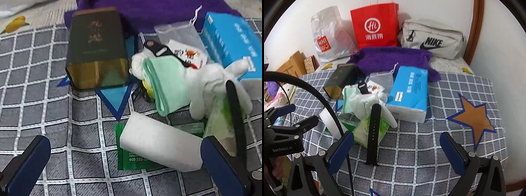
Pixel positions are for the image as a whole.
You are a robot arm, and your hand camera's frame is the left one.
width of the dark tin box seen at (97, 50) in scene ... 7.6 cm
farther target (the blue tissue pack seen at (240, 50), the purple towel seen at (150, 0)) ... the purple towel
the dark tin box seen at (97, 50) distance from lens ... 21.9 cm
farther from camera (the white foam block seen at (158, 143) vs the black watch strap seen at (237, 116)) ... the black watch strap
